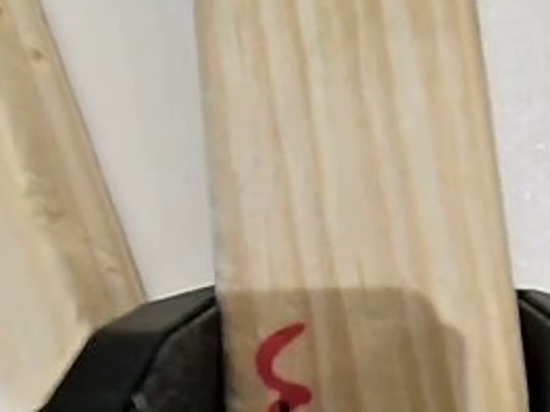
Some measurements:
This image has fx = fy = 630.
Question: Need the closer of the spot at pixel x=409, y=236 and the spot at pixel x=5, y=32 to the camera.
A) the spot at pixel x=409, y=236
B) the spot at pixel x=5, y=32
Answer: A

Question: Camera distance of the spot at pixel x=1, y=371?
A) 10 cm
B) 20 cm
Answer: A

Question: From where this photo was taken, how far away is the spot at pixel x=246, y=38?
A) 5 cm
B) 10 cm
Answer: B

Question: Which of the spot at pixel x=328, y=109 or the spot at pixel x=132, y=111 is the shorter distance from the camera?
A) the spot at pixel x=328, y=109
B) the spot at pixel x=132, y=111
Answer: A

Question: If I'm looking through this camera, how far away is the spot at pixel x=273, y=375?
A) 5 cm
B) 3 cm
C) 8 cm
D) 2 cm
Answer: C

Question: Calculate the distance from the spot at pixel x=1, y=371 to the spot at pixel x=246, y=38.
A) 12 cm
B) 25 cm
C) 3 cm
D) 6 cm
Answer: D

